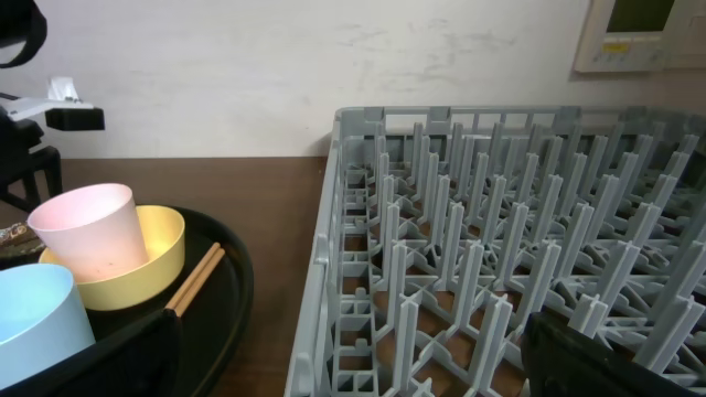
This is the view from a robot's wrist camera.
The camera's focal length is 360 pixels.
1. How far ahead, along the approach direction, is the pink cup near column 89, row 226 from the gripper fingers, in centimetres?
17.9 cm
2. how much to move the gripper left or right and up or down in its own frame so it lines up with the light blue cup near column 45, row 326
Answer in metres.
left: 0.178 m / down: 0.084 m
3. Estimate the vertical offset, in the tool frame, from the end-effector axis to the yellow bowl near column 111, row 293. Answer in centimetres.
down: 13.0 cm
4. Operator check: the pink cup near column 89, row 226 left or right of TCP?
left
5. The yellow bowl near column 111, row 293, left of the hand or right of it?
left
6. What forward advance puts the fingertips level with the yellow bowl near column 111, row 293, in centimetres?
16.8 cm
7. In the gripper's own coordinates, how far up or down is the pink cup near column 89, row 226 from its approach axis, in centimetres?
down: 7.0 cm
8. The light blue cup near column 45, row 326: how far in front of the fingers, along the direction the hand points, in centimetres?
8.4 cm
